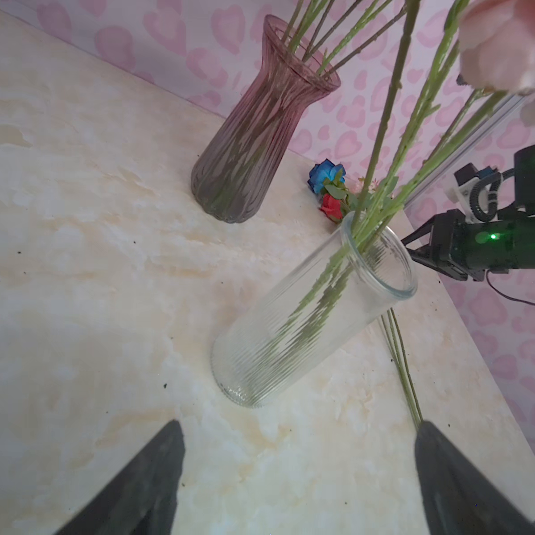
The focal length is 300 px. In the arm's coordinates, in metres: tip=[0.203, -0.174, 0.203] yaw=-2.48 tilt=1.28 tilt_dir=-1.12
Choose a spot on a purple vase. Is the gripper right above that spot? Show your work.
Purple vase: pixel (255, 129)
Going straight down, the gripper lands at: (130, 512)
Gap right in the image ≈ -0.006 m (measured in the arm's xy plane; from this camera angle, the point appears right of the landing spot)
Gap up in the image ≈ 0.314 m
Image right, in the arm's axes = (cos(yaw), sin(yaw)) = (cos(-2.48), sin(-2.48)) = (-0.789, -0.614)
Image up, in the arm's axes = (-sin(yaw), cos(yaw)) = (0.614, -0.789)
Move = gap right × image right + gap up × image up = -0.006 × (-0.789, -0.614) + 0.314 × (0.614, -0.789) = (0.198, -0.244) m
Target = tip + move = (0.203, -0.174) + (0.198, -0.244) = (0.401, -0.418) m
Distance to move = √(0.198² + (-0.244)²) = 0.314 m
Lined up (within 0.02 m)? 0.314 ≥ 0.02, so no
